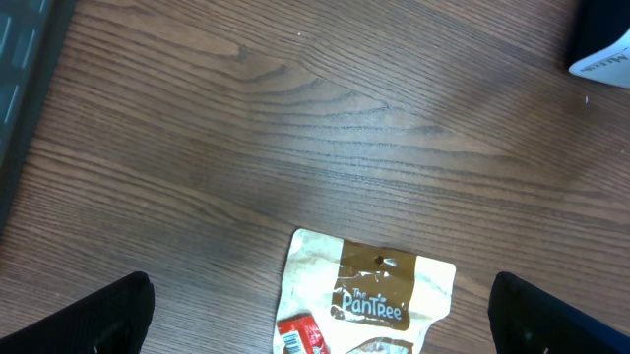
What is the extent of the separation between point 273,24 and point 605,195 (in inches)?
13.83

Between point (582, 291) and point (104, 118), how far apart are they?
0.47m

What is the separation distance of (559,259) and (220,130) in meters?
0.34

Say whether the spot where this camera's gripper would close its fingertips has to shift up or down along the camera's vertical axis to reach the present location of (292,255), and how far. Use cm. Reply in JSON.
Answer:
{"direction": "down", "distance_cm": 3.2}

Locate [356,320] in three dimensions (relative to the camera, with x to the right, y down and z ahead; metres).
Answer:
(0.033, 0.118, 0.265)

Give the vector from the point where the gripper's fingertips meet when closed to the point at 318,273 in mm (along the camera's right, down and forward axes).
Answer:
(2, 47, 173)

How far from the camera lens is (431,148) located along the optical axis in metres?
0.28

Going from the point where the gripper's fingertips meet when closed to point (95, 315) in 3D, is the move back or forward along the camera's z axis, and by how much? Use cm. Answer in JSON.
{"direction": "back", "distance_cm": 2.3}

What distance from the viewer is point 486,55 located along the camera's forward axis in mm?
281

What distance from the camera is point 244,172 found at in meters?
0.27

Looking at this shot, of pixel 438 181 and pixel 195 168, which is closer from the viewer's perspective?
pixel 195 168

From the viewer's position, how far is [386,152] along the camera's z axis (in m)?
0.28

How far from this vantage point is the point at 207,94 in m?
0.26

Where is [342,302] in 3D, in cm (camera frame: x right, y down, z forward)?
(2.1, 10.3, 26.5)

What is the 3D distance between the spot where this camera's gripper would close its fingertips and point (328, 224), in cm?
18.4

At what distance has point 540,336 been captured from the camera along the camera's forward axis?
69 millimetres

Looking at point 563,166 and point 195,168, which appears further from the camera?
point 563,166

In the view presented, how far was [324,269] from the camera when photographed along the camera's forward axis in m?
0.27

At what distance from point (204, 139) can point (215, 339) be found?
174 mm

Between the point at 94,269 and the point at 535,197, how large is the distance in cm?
39.5

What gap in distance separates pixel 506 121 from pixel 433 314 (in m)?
0.19

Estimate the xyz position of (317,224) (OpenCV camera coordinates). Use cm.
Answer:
(0.0, 4.0, 27.8)

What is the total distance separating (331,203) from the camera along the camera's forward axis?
27.7 cm

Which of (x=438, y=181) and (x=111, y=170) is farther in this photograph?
(x=438, y=181)

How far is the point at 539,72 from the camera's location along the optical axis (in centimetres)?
28.9
